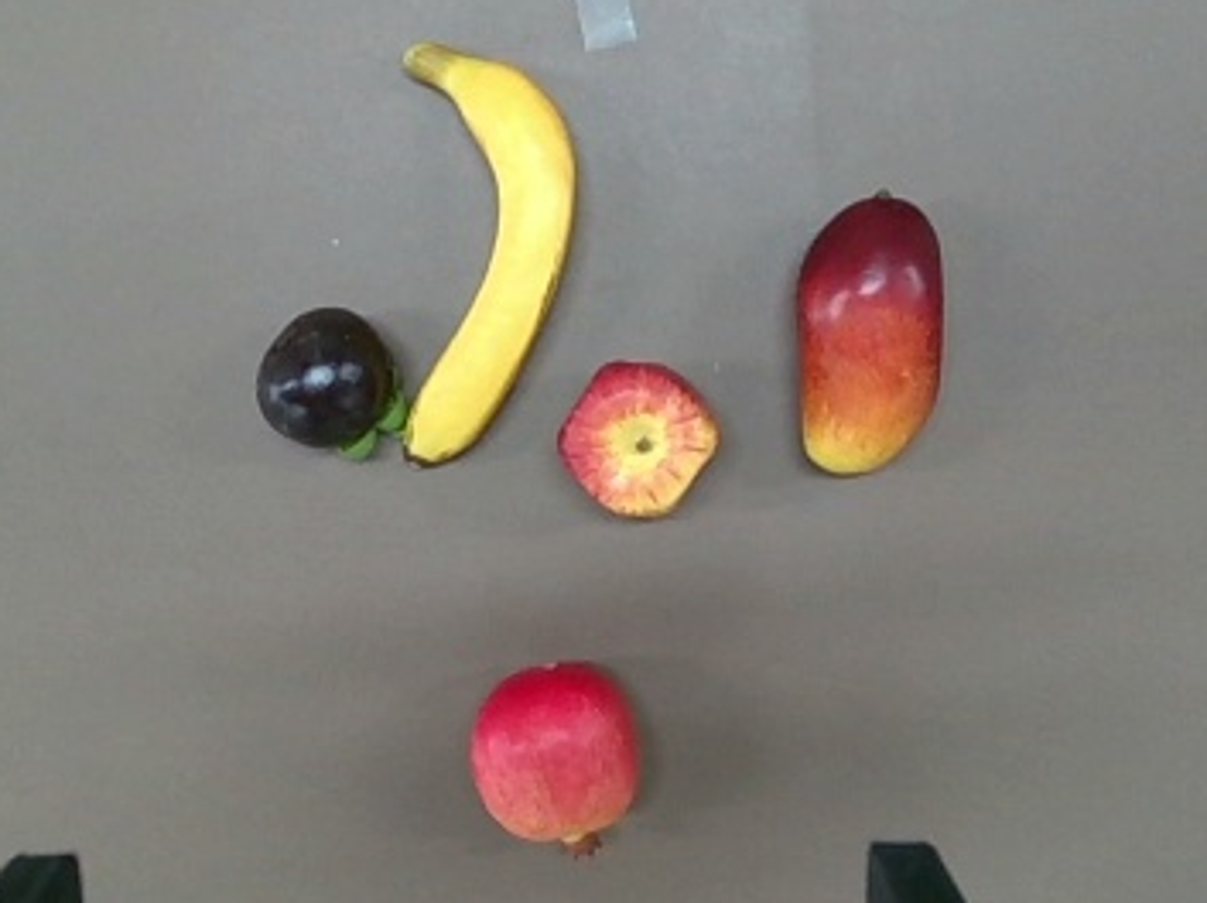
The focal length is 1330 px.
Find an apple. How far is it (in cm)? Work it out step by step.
Position in the image: (637, 439)
Edges: (593, 502), (682, 376)
Size in pixels = √((682 - 593)² + (502 - 376)²) = 154 px
Physical size ≈ 6.6 cm
Distance from the camera = focal length × physical size / size in pixels = 1330 × 6.6 / 154 = 57.0 cm
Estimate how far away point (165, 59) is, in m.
0.611
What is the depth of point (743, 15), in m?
0.602
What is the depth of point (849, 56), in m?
0.602
